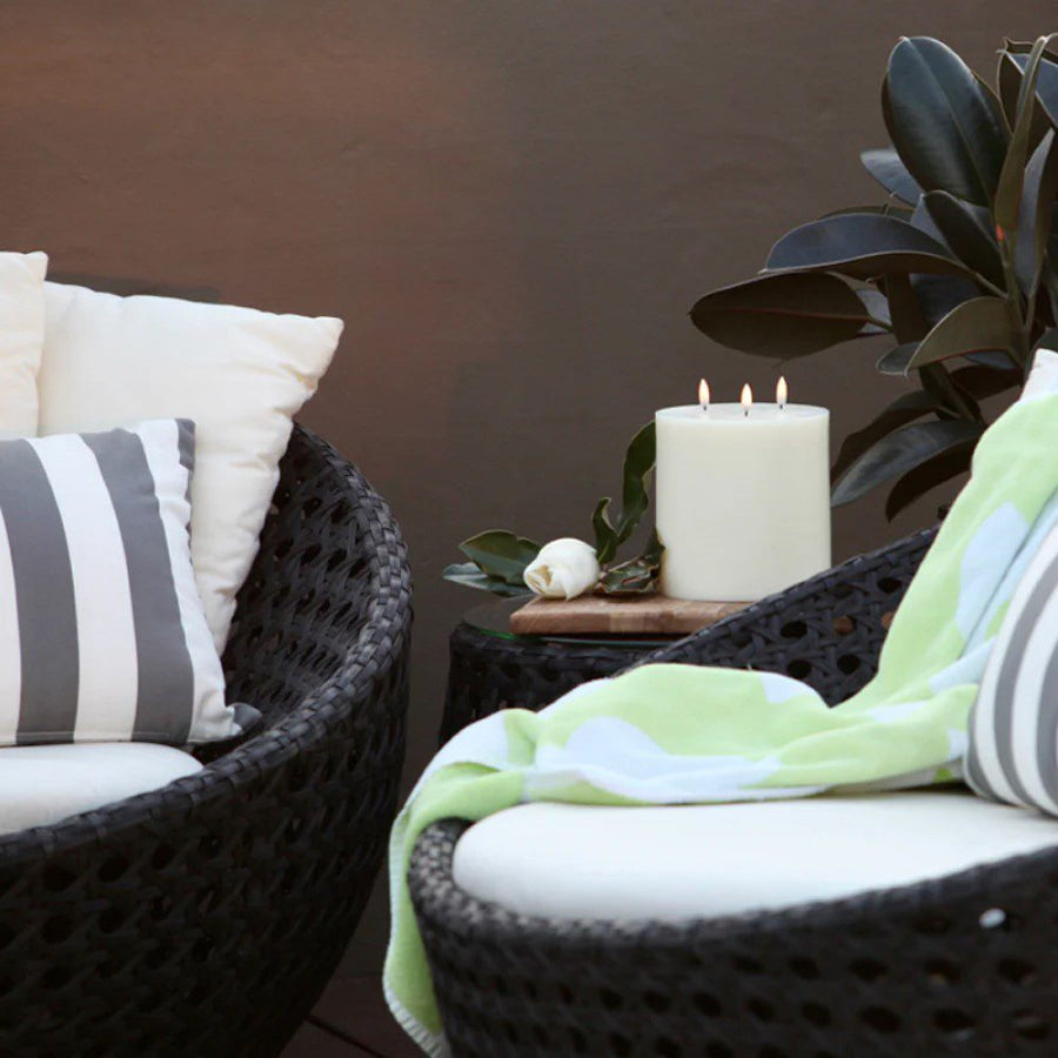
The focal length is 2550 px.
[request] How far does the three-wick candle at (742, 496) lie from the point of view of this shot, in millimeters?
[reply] Approx. 2310 millimeters.
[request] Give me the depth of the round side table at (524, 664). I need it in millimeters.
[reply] Approx. 2303 millimeters.
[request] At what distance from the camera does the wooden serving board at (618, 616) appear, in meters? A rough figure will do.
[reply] Approx. 2.30 meters.
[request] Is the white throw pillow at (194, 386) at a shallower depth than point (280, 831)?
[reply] No.
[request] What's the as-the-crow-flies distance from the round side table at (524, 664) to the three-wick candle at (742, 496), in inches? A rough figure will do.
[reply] Approx. 10 inches.
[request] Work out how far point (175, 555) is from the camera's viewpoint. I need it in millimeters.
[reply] Approx. 2273 millimeters.
